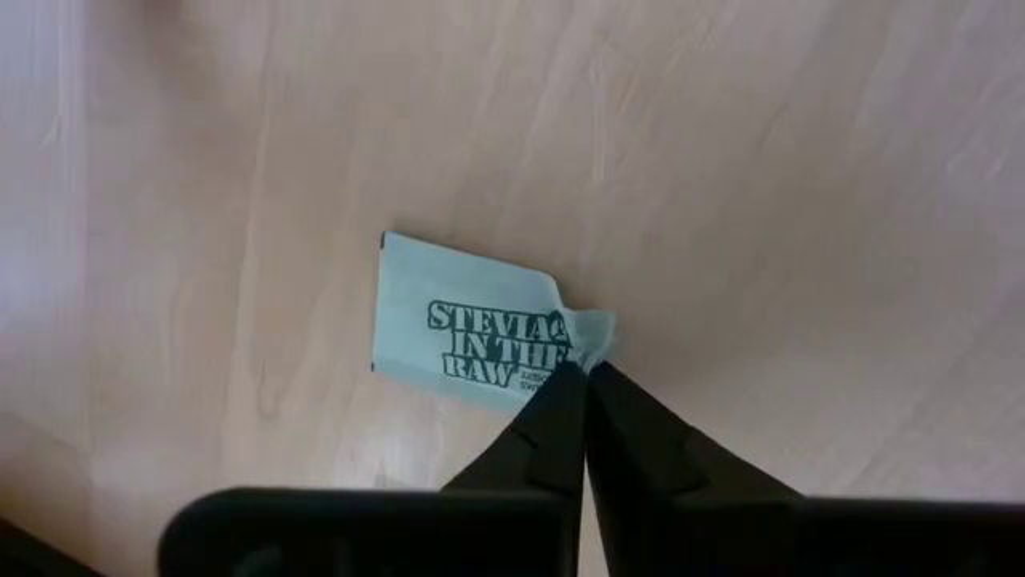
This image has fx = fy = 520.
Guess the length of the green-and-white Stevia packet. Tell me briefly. Judging from the image, the green-and-white Stevia packet is about 2.0 in long.
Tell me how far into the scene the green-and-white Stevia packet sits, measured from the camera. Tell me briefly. The distance from the camera to the green-and-white Stevia packet is 4.4 in.
